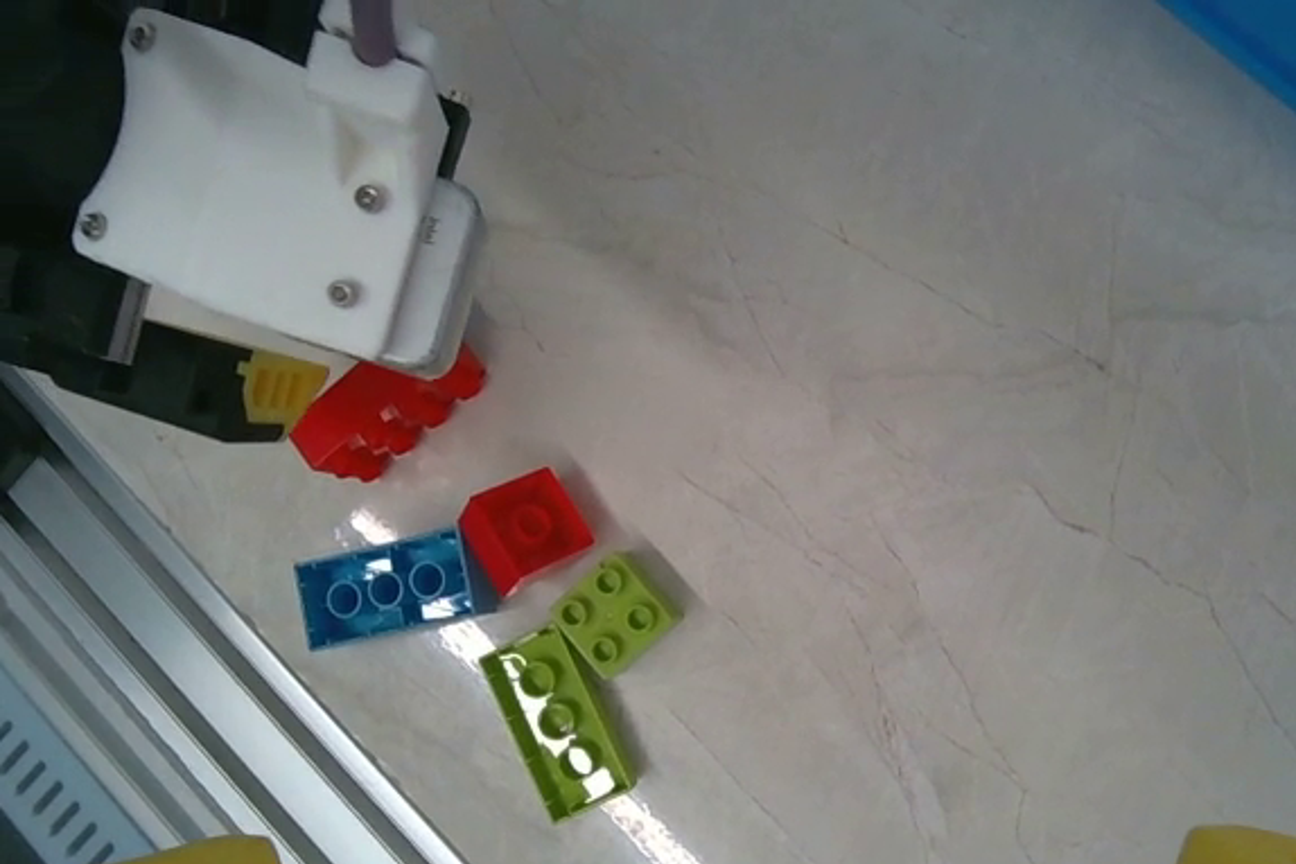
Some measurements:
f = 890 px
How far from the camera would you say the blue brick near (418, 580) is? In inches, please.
12.1 inches.
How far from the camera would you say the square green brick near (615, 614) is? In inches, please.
11.7 inches.
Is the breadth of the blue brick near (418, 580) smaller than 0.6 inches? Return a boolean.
False
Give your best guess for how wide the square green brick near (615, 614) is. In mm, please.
33 millimeters.
